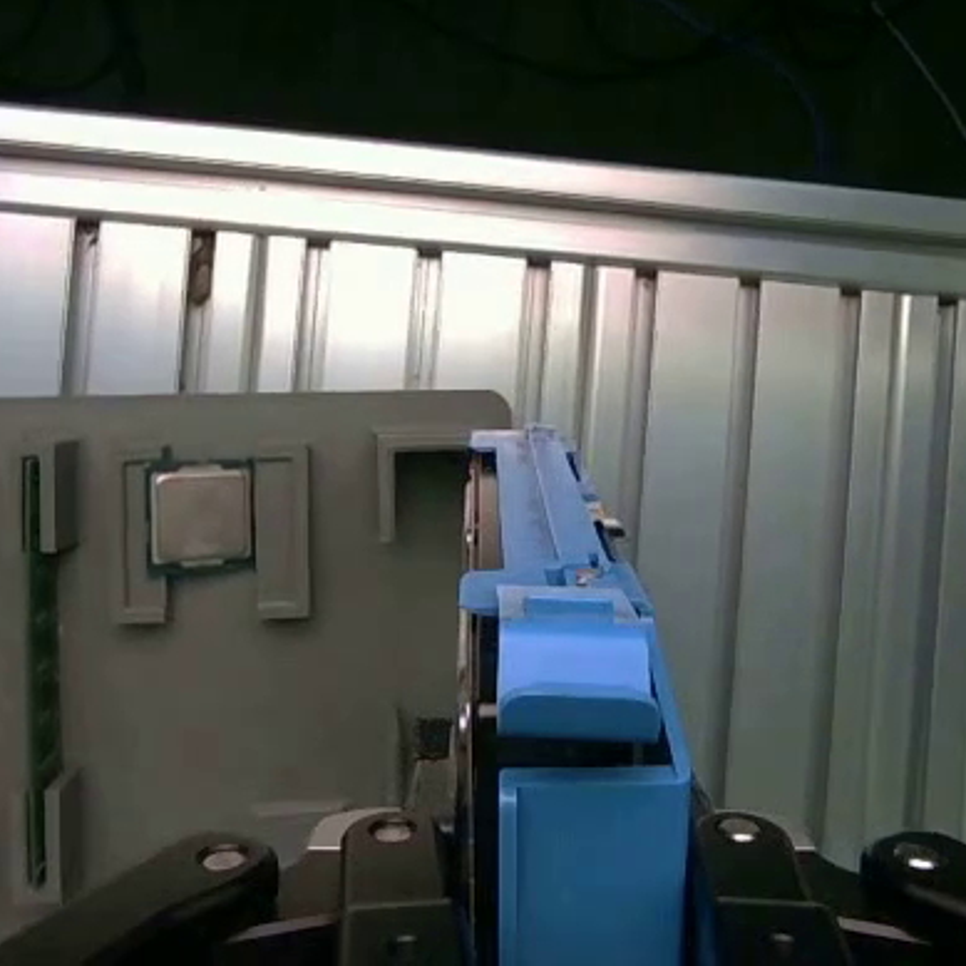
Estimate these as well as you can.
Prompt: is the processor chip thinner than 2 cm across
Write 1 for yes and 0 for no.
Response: 0

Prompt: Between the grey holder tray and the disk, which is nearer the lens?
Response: disk

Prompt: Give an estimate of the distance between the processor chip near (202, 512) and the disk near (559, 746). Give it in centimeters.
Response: 24.3

